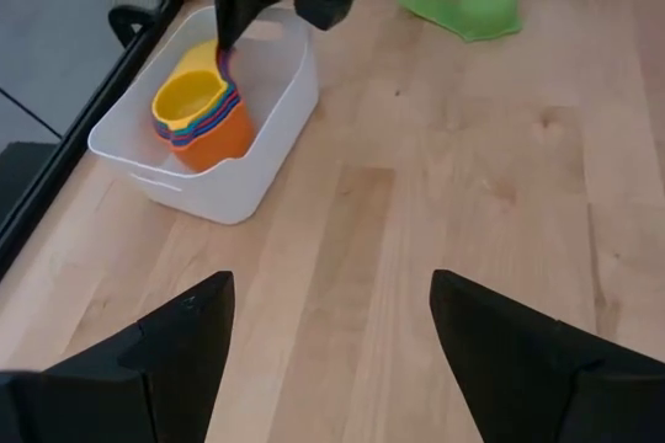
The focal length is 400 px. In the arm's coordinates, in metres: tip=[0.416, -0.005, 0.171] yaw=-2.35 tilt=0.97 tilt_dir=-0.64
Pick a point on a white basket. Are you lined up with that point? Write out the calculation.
White basket: at (217, 195)
Going straight down, the gripper lands at: (372, 411)
Gap right in the image: about -0.102 m
Gap up in the image: about 0.153 m
Image right, in the arm's axes = (cos(yaw), sin(yaw)) = (cos(-2.35), sin(-2.35)) = (-0.703, -0.711)
Image up, in the arm's axes = (-sin(yaw), cos(yaw)) = (0.711, -0.703)
Move = gap right * image right + gap up * image up = -0.102 * (-0.703, -0.711) + 0.153 * (0.711, -0.703) = (0.180, -0.035) m
Goal = tip + move = (0.416, -0.005) + (0.180, -0.035) = (0.596, -0.040) m
Length of the move = sqrt(0.180^2 + (-0.035)^2) = 0.183 m
Lined up (within 0.02 m)? 0.183 >= 0.02, so no
